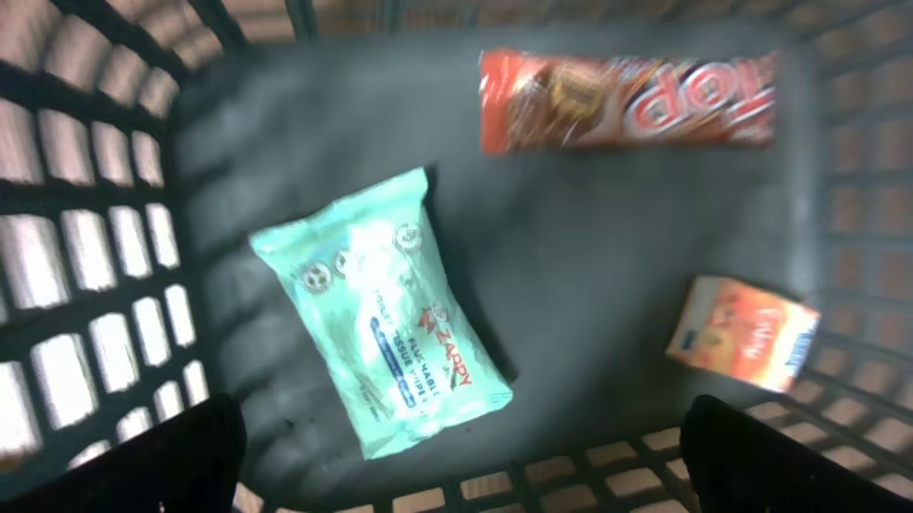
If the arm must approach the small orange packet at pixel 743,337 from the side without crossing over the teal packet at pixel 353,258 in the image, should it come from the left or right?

right

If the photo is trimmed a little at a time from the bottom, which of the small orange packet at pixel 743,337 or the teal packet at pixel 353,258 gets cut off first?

the small orange packet

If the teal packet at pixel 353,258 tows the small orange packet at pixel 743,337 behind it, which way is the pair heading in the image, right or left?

left

